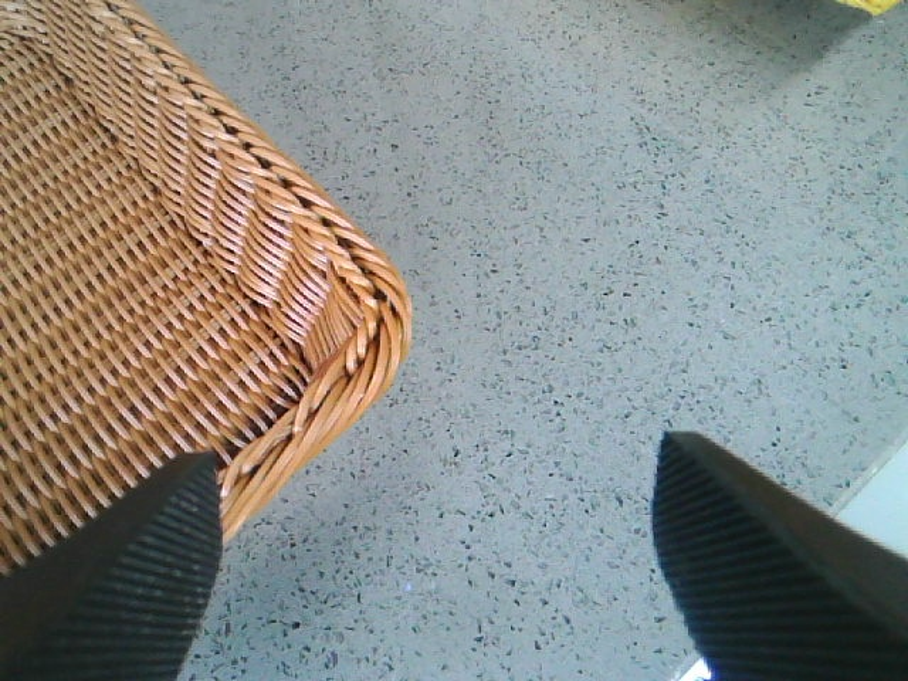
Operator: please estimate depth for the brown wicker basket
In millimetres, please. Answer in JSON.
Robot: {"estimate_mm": 284}
